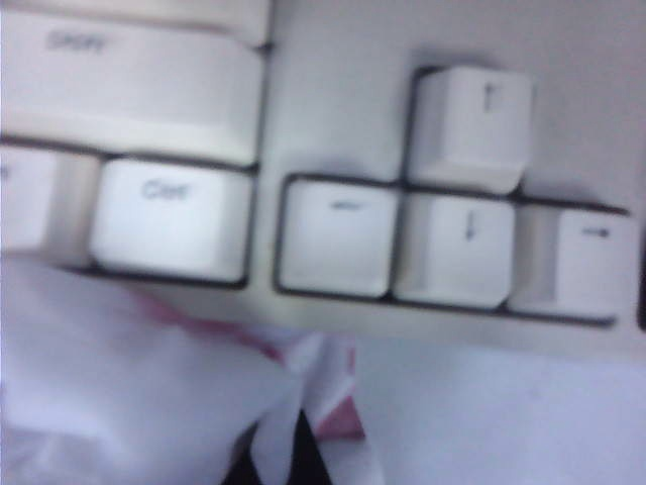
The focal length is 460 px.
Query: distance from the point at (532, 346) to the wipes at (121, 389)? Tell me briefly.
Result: 70 mm
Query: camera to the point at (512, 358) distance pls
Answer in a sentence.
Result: I'd say 107 mm.
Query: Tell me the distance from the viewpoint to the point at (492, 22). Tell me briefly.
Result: About 74 mm.
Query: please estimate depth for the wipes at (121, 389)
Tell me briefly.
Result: 79 mm from the camera.
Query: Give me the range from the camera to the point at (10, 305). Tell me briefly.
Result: Approximately 74 mm.
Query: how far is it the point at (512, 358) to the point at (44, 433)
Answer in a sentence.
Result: They're about 96 mm apart.
